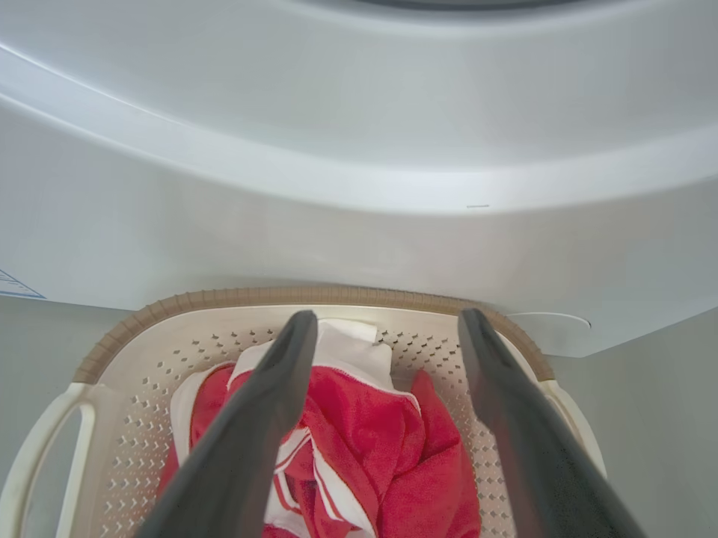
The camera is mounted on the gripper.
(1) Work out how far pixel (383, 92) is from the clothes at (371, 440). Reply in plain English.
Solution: ~0.215 m
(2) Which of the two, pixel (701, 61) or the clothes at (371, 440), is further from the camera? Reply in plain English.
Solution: The clothes at (371, 440) is the farther one.
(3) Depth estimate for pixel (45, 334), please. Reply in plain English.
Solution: Depth: 0.354 m.
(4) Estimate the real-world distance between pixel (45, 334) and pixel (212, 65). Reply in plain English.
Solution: Best guess: 0.352 m.
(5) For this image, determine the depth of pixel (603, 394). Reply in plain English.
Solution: That's 0.404 m.
